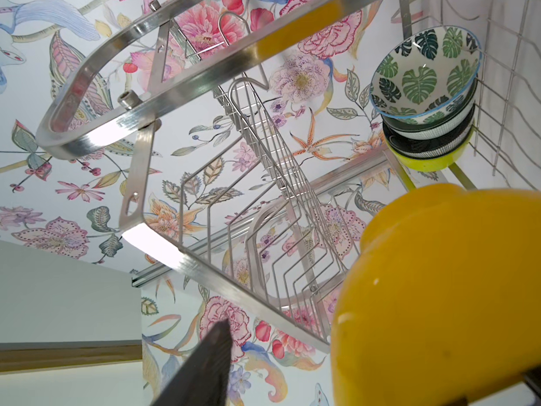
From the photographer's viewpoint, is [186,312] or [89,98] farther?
[186,312]

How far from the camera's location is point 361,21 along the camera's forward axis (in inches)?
18.29

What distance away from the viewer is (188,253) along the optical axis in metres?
0.15

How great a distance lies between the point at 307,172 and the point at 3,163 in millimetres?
605

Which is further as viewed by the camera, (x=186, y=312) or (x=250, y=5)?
(x=186, y=312)

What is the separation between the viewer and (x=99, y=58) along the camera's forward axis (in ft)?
0.91

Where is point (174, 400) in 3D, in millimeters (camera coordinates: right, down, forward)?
(-20, 40, 70)

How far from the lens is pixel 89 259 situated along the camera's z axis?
0.86m

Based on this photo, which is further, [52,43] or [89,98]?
[89,98]

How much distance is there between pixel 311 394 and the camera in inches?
27.85

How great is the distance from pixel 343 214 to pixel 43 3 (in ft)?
2.31

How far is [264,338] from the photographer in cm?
79.1

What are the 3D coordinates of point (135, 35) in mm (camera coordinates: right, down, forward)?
(-128, -151, 282)

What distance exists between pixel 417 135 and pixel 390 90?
0.240 ft

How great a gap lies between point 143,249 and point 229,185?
2.028ft

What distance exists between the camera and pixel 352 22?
1.520ft

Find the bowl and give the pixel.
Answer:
(483, 285)

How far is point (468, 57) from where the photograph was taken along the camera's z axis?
0.28 meters
